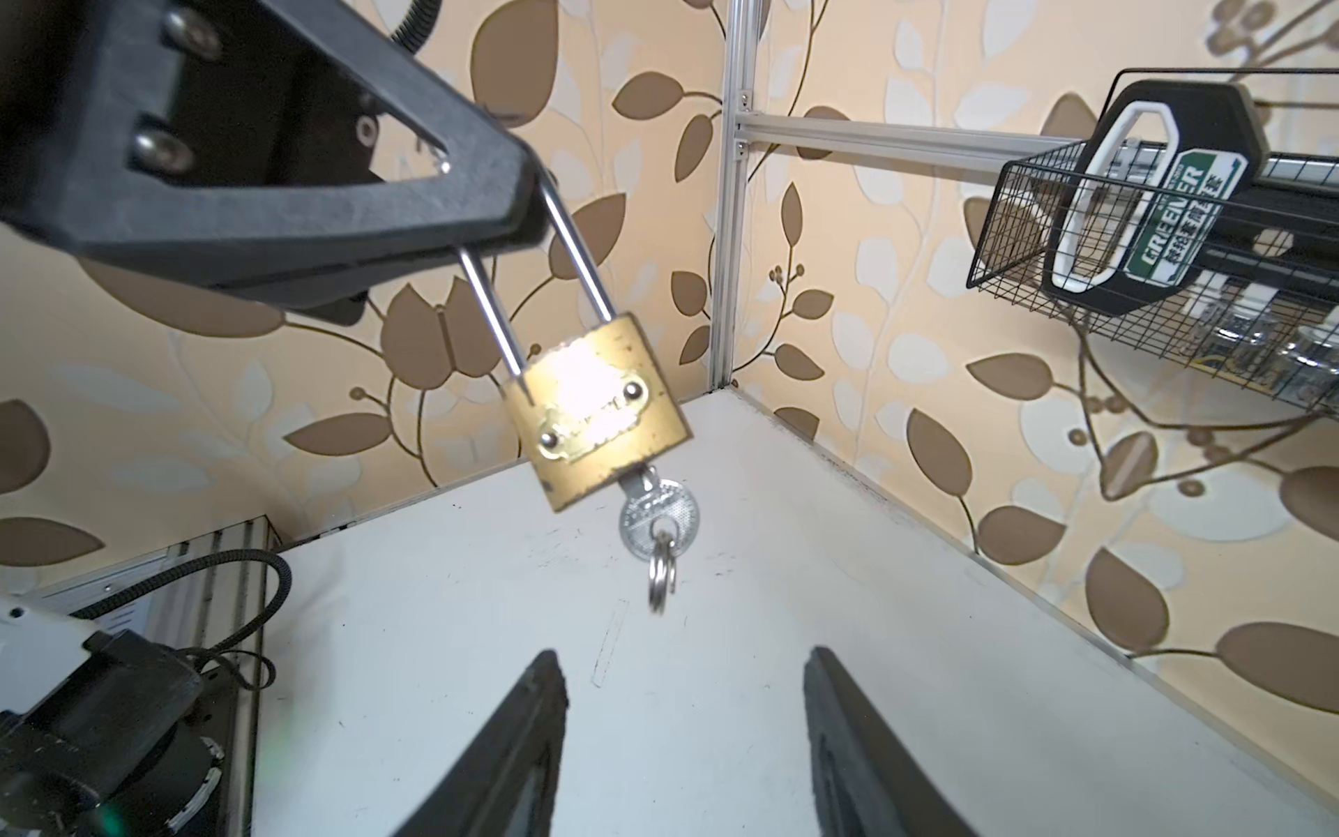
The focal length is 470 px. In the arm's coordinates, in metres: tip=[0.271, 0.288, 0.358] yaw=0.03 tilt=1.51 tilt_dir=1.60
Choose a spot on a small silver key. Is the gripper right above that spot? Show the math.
Small silver key: at (657, 511)
Where the gripper would land: below the picture
Gap right in the picture ≈ -0.006 m
Gap up in the picture ≈ 0.014 m
Picture right, in the arm's axes = (cos(yaw), sin(yaw)) = (cos(0.03), sin(0.03)) = (1.000, 0.030)
Picture up, in the arm's axes = (-sin(yaw), cos(yaw)) = (-0.030, 1.000)
Move = gap right · picture right + gap up · picture up = -0.006 · (1.000, 0.030) + 0.014 · (-0.030, 1.000) = (-0.006, 0.014) m
Goal = tip + move = (0.271, 0.288) + (-0.006, 0.014) = (0.265, 0.302) m
Distance to move = √((-0.006)² + 0.014²) = 0.015 m
Lined up (within 0.02 m)? 0.015 < 0.02, so yes
